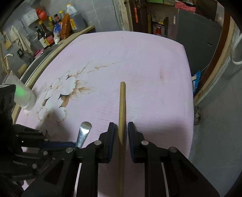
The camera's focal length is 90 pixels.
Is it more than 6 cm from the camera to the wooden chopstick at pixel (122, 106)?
Yes
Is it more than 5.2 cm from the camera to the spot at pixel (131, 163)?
Yes
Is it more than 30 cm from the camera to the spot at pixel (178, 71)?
No
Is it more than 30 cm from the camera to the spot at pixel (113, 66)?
No
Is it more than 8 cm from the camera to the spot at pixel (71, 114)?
Yes
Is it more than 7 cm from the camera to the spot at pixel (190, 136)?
Yes
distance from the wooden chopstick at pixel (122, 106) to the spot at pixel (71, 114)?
9.6 cm
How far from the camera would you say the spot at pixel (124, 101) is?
14.3 cm
